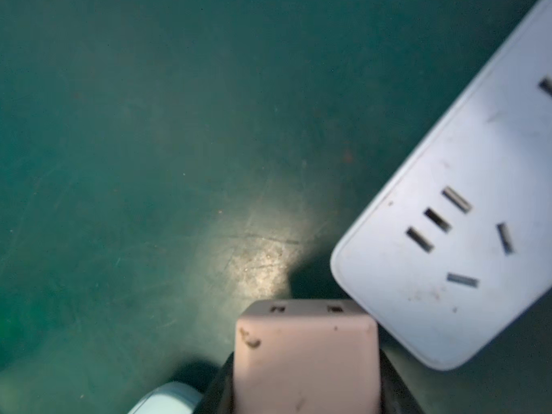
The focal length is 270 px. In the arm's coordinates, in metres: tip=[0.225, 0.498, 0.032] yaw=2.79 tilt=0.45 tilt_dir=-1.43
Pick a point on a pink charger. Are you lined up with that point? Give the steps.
Pink charger: pixel (306, 404)
Going straight down, the gripper lands at: (302, 374)
Error right in the image ≈ 0.006 m
Error up in the image ≈ 0.007 m (measured in the arm's xy plane; from this camera angle, the point appears below the landing spot)
Image right, in the arm's axes = (cos(yaw), sin(yaw)) = (cos(2.79), sin(2.79)) = (-0.939, 0.344)
Image up, in the arm's axes = (-sin(yaw), cos(yaw)) = (-0.344, -0.939)
Move = error right × image right + error up × image up = 0.006 × (-0.939, 0.344) + 0.007 × (-0.344, -0.939) = (-0.008, -0.005) m
New position = tip + move = (0.225, 0.498) + (-0.008, -0.005) = (0.217, 0.493) m
Distance to move = √((-0.008)² + (-0.005)²) = 0.009 m
Lined up (within 0.02 m)? 0.009 < 0.02, so yes
